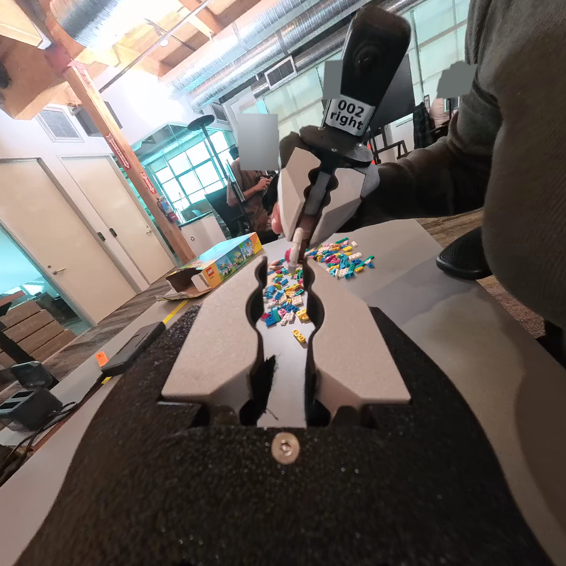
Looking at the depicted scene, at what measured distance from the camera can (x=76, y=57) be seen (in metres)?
2.728

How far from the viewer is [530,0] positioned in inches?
5.39

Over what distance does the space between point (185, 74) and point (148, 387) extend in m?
5.595

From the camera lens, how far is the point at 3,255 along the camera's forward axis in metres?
2.921

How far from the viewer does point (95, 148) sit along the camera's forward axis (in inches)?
167.05

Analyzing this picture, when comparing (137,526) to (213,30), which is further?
(213,30)

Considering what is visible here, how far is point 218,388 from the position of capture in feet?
0.213

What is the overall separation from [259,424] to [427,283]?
265 mm

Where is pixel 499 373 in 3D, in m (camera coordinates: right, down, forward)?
(0.167, 0.070, 0.183)

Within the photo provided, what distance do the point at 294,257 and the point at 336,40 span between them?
6.940m

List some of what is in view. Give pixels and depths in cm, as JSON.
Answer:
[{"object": "opened set box", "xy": [226, 263], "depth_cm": 68.4}, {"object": "small lego assembly", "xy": [293, 256], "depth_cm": 14.1}, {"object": "loose bricks", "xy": [294, 294], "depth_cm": 42.6}]

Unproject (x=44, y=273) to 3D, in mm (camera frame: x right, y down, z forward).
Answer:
(-3185, -132, 3178)

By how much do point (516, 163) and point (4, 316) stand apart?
435.4cm

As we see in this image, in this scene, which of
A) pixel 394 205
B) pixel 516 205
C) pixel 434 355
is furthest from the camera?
pixel 394 205

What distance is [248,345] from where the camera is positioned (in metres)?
0.078

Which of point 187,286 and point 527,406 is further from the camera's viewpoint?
point 187,286

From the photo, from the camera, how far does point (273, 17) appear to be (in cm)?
353.9

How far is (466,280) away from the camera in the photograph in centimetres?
28.8
